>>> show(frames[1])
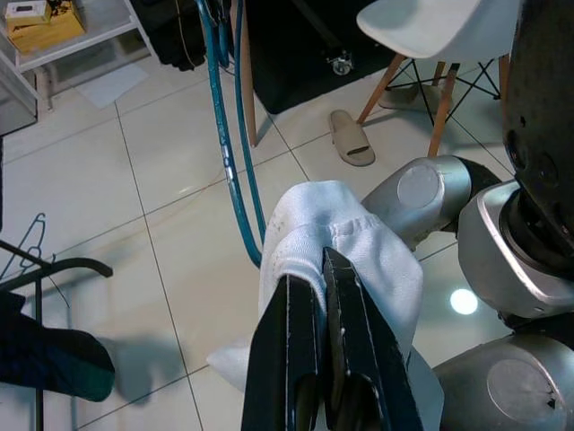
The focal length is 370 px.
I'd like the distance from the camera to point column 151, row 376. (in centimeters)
91.0 centimetres.
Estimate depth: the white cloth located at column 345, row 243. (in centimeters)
12.2 centimetres.
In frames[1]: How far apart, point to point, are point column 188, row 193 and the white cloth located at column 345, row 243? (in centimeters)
113.2 centimetres.
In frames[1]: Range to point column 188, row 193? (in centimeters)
119.8 centimetres.
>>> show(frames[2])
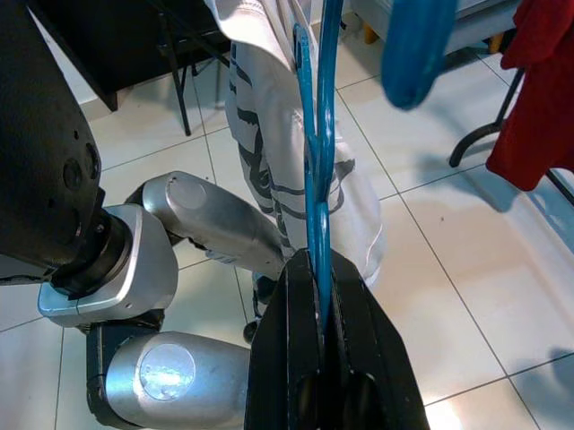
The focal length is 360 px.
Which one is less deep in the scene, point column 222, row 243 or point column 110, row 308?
Point column 110, row 308.
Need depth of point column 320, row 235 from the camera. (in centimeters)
8.9 centimetres.
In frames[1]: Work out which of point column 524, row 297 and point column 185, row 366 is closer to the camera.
Point column 524, row 297.
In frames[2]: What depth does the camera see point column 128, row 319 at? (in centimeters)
34.8 centimetres.
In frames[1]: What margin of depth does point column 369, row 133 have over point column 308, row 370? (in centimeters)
116.8 centimetres.
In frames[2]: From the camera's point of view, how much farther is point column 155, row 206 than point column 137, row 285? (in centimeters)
9.6 centimetres.
